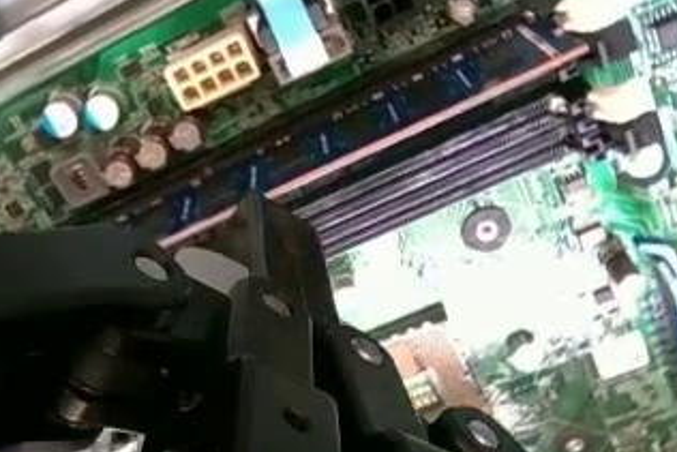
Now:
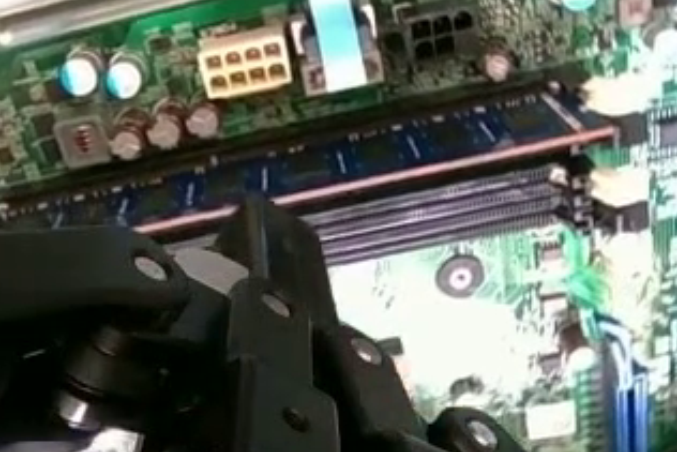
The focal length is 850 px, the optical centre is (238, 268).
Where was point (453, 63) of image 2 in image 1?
[422, 18]
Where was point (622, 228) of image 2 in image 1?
[635, 144]
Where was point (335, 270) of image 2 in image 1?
[352, 252]
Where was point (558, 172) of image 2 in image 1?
[557, 101]
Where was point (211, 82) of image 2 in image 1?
[183, 95]
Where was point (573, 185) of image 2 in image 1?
[572, 111]
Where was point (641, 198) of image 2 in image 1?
[647, 109]
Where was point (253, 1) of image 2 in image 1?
[209, 6]
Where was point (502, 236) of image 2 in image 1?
[518, 179]
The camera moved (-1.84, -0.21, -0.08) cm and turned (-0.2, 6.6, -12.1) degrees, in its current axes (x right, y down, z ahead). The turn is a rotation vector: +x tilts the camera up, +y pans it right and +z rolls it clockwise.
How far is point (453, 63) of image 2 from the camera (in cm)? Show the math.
Same point in image 1: (422, 18)
Lens distortion: small
Corrected for the turn = (422, 18) rotated by (0.2, -6.6, 12.1) degrees = (370, 53)
Disparity in x = 370 - 453 = -83 px
Pixels from centre = 370 - 238 = 132 px
Depth = (focal length * move right - pixels from centre * move ahead) / disparity = (850 * (-1.84) - 132 * (-0.08)) / (-83) = (-1564 - (-10.56)) / (-83) = -1553.44 / (-83) = 18.7 cm
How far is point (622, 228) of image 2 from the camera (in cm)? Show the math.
Same point in image 1: (635, 144)
Lens distortion: small
Corrected for the turn = (635, 144) rotated by (0.2, -6.6, 12.1) degrees = (538, 219)
Disparity in x = 538 - 622 = -84 px
Pixels from centre = 538 - 238 = 300 px
Depth = (focal length * move right - pixels from centre * move ahead) / disparity = (850 * (-1.84) - 300 * (-0.08)) / (-84) = (-1564 - (-24)) / (-84) = -1540 / (-84) = 18.3 cm
